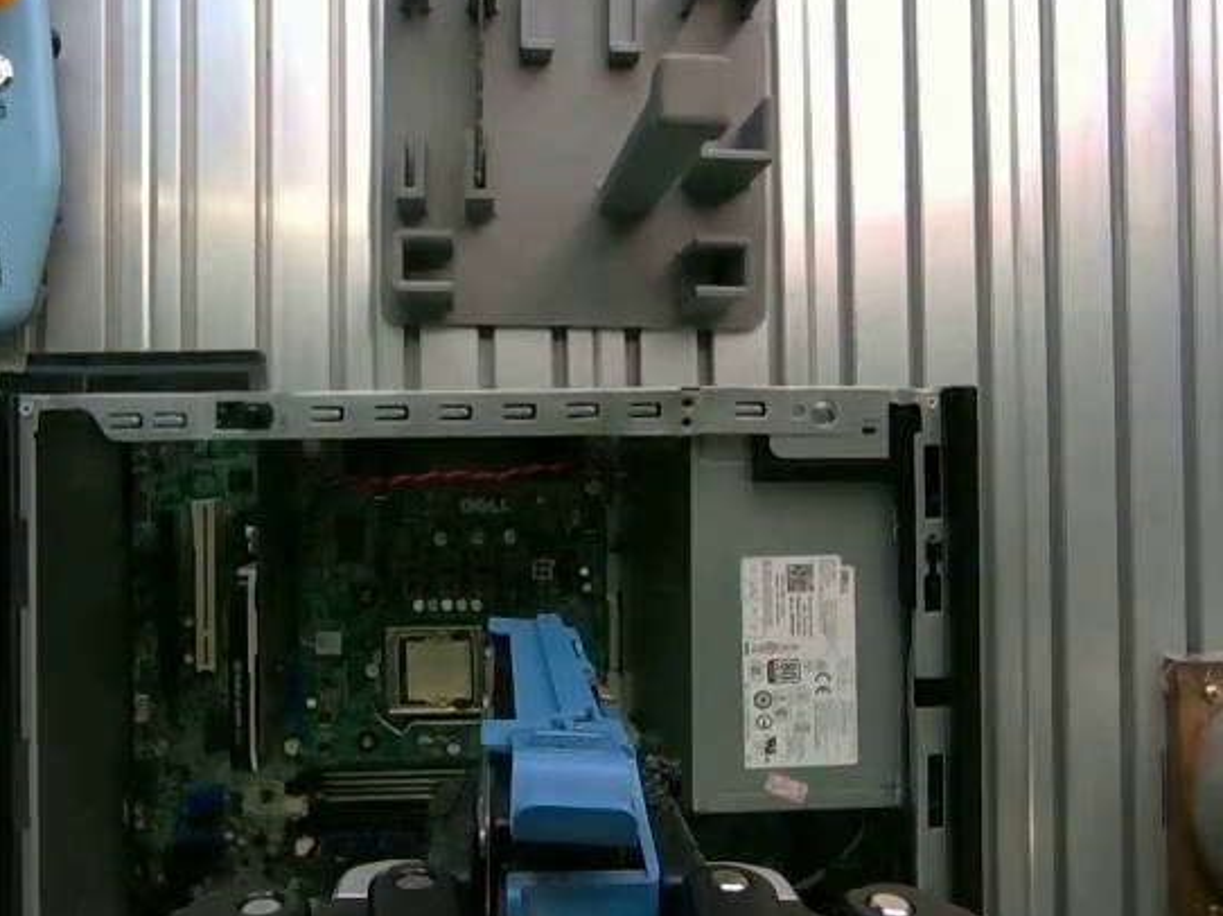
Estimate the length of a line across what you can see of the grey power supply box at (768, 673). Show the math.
Actual size ≈ 11.9 cm
Edge pixels: (768, 483), (768, 806)
Size in the image = 806 - 483 = 323 px
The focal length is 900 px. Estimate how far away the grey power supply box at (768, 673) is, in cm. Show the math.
Depth = focal length · actual size / size in the image = 900 · 11.9 / 323 = 33.2 cm
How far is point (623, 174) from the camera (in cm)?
42.5
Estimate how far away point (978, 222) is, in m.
0.496
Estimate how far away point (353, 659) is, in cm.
45.8
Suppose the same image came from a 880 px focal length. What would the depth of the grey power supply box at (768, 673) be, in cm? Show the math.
Depth = focal length · actual size / size in the image = 880 · 11.9 / 323 = 32.4 cm
